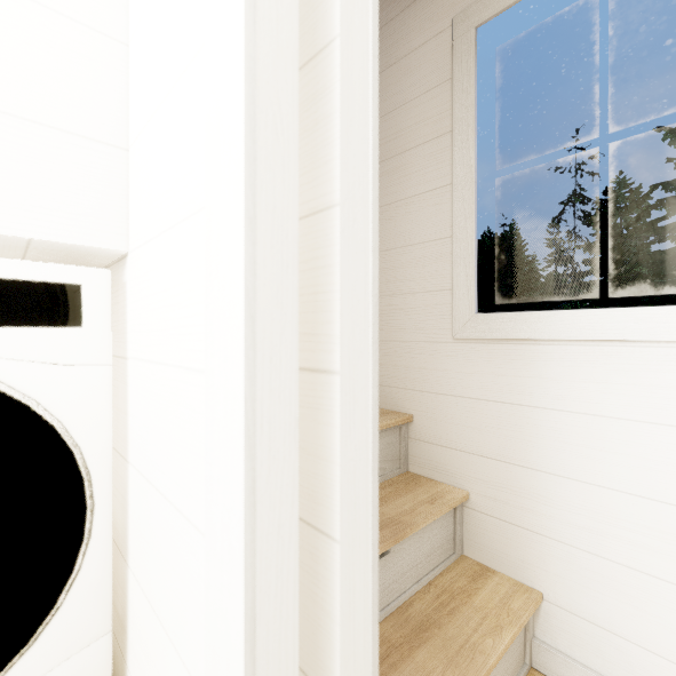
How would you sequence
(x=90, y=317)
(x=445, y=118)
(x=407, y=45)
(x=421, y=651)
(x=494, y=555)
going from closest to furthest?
(x=90, y=317), (x=421, y=651), (x=494, y=555), (x=445, y=118), (x=407, y=45)

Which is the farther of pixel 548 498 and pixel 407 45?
pixel 407 45

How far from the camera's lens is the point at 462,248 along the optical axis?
1.46 metres

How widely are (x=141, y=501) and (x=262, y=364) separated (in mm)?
519

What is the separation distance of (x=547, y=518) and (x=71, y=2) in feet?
6.09

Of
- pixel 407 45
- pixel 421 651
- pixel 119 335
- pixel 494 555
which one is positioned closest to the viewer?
pixel 119 335

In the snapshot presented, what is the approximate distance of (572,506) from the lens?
1.21m

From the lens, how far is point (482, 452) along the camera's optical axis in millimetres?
1433

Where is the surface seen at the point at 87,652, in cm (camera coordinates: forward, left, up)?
(73, 49, -62)

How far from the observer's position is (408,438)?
1.69m

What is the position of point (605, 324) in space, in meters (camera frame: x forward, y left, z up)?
(1.12, -0.82, 0.04)

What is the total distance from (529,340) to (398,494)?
762 millimetres

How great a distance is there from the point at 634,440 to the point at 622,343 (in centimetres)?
29

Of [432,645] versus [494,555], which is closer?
[432,645]

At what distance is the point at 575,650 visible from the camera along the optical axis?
121cm

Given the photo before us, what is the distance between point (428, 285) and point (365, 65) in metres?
1.16

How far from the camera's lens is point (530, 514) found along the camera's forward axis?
1308 millimetres

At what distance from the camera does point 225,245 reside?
41cm

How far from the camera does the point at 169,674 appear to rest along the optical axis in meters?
0.60

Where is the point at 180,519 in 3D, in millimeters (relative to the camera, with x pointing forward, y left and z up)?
(560, 240, -276)

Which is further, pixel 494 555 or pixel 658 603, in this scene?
pixel 494 555

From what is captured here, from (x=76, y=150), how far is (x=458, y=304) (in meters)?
1.28

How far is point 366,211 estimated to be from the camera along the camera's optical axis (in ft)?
1.66
